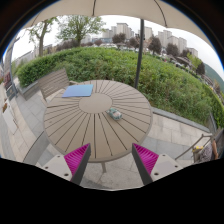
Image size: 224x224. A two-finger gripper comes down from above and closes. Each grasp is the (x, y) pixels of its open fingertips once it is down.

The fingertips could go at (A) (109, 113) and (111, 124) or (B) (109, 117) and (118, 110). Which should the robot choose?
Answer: B

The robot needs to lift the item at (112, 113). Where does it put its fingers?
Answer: [[111, 119], [122, 114]]

